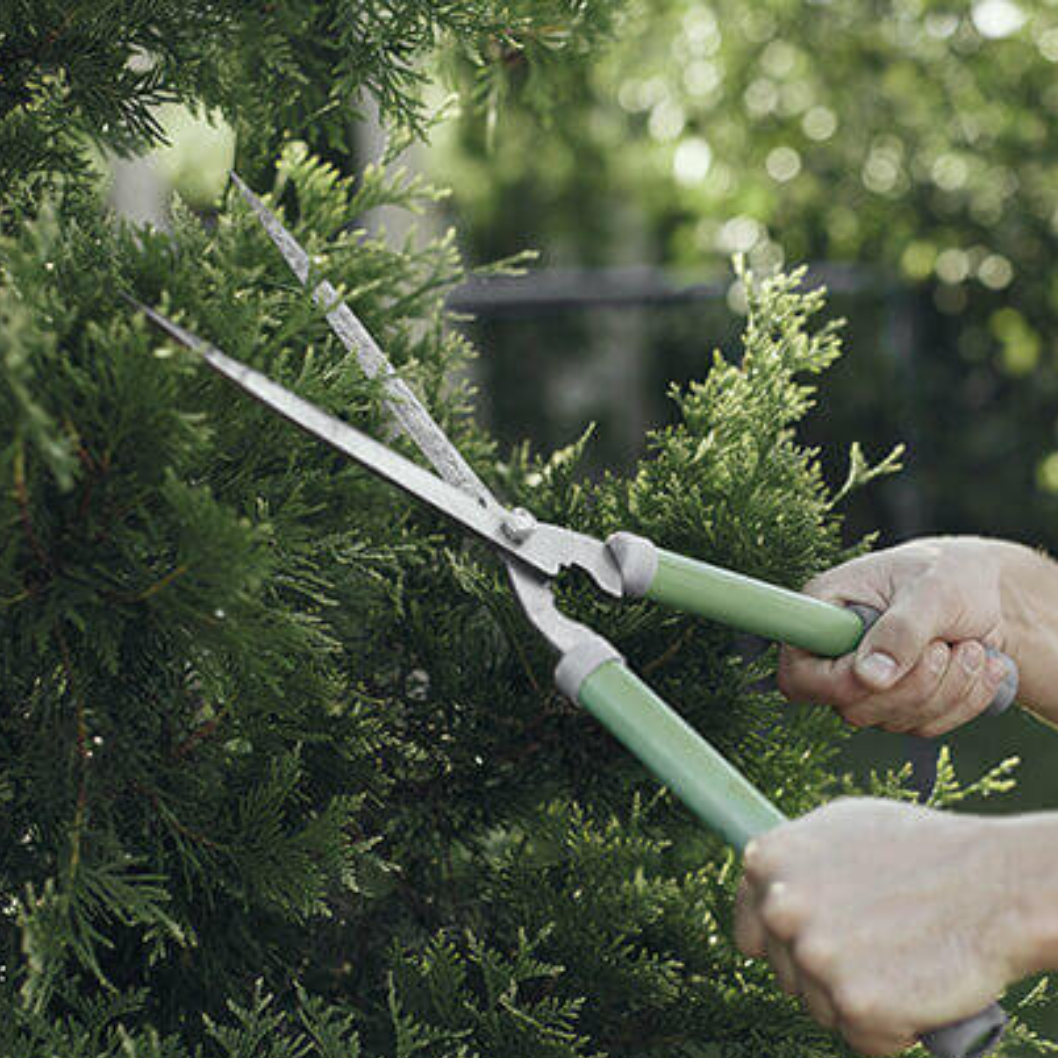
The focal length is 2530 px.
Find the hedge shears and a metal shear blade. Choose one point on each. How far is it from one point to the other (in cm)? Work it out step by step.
Hedge shears: pixel (604, 572), depth ≈ 119.0 cm
Metal shear blade: pixel (414, 477), depth ≈ 113.0 cm
Gap across the image ≈ 9.5 cm
Depth gap = 119.0 − 113.0 = 6.0 cm
Straight-line distance = √(gap across the image² + depth gap²) = √(9.5² + 6.0²) = 11.2 cm
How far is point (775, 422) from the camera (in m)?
1.234
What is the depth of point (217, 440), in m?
1.076
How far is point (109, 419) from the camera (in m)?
1.007
